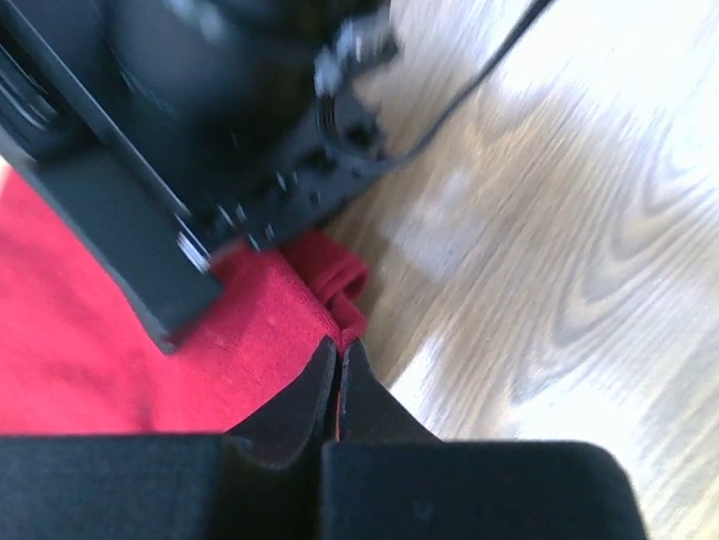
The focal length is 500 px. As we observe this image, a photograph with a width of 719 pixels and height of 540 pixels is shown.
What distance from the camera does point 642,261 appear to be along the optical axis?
19.1 centimetres

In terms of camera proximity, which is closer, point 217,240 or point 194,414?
point 217,240

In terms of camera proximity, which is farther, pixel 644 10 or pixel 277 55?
pixel 644 10

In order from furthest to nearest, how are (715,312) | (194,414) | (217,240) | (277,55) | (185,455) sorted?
(194,414), (715,312), (217,240), (277,55), (185,455)

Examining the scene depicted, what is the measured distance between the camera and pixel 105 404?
0.24m

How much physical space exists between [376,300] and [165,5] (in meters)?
0.15

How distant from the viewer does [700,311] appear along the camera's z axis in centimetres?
18.7

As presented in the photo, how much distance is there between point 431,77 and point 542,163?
58 mm

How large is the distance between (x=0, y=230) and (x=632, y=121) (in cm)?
29.8

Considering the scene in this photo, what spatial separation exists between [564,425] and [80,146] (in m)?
0.20

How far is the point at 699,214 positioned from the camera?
185 mm

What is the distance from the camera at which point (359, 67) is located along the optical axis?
0.389ft

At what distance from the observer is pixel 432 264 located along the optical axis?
0.21 m

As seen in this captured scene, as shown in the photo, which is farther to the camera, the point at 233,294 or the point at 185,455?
the point at 233,294

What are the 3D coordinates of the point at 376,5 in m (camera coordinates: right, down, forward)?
(0.003, -0.054, 0.104)

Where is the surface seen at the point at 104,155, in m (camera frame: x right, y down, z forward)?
(-0.064, -0.029, 0.126)

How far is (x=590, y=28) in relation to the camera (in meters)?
0.19

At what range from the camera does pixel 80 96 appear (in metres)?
0.11

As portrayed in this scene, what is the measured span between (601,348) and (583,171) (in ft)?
0.23

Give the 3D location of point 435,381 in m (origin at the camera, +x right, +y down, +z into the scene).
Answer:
(0.033, 0.048, 0.215)

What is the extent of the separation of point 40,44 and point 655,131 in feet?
0.65

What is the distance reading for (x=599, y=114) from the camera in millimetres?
193

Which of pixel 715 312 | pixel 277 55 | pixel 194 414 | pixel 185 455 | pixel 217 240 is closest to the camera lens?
pixel 185 455
